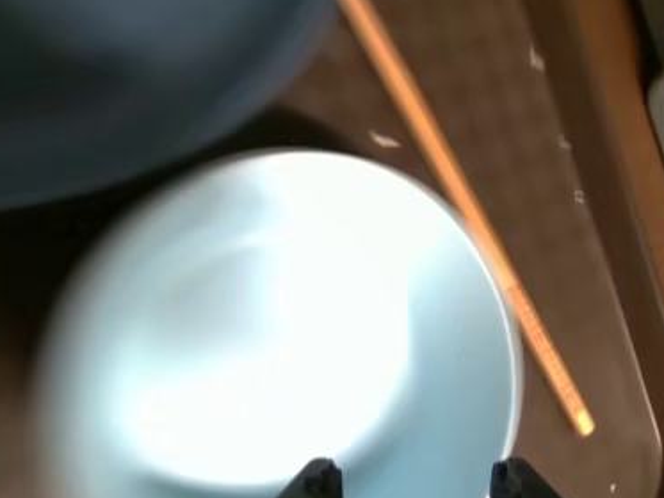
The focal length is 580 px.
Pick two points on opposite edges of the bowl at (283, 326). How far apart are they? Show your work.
True size ≈ 13.6 cm
Opposite edges: (38, 377), (520, 377)
Apparent size = 520 − 38 = 482 px
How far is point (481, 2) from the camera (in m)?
0.24
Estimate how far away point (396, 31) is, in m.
0.21
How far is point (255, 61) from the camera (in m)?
0.15
